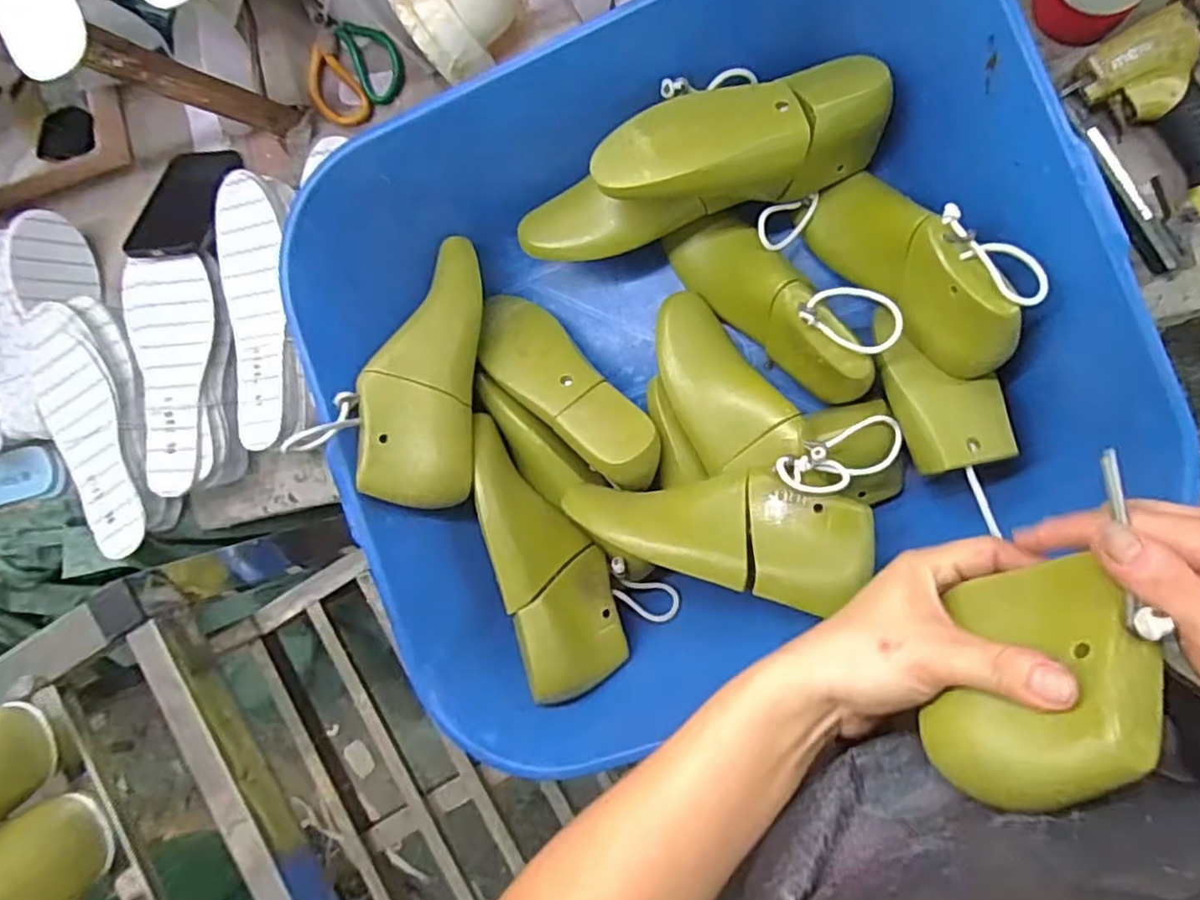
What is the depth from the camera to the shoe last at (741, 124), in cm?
54.3
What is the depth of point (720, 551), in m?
0.50
